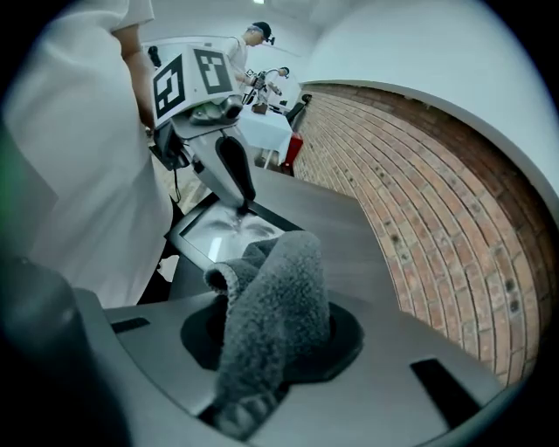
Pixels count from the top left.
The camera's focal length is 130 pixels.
I need the depth offset of the spot at pixel (265, 128) relative to the spot at pixel (231, 112), please. Answer in a sentence.
The spot at pixel (265, 128) sits deeper in the scene than the spot at pixel (231, 112), by 1055 mm.

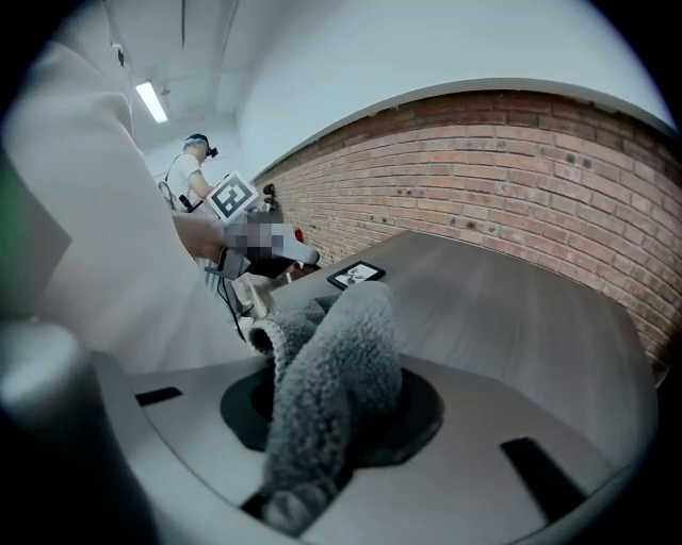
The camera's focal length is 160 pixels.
I need the depth offset of the spot at pixel (375, 223) relative to the spot at pixel (468, 253), please. Answer in a sentence.
The spot at pixel (375, 223) sits deeper in the scene than the spot at pixel (468, 253), by 519 mm.

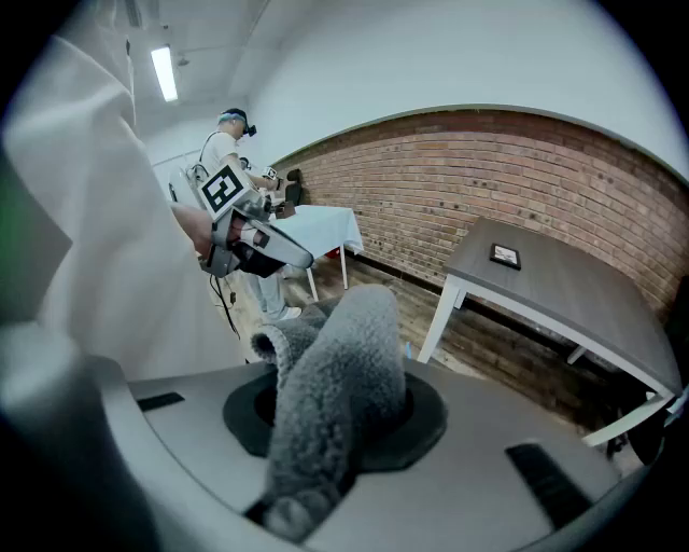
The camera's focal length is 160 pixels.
I need the depth offset of the spot at pixel (317, 193) relative to the spot at pixel (383, 278), please. Answer in a sentence.
The spot at pixel (317, 193) sits deeper in the scene than the spot at pixel (383, 278), by 423 mm.

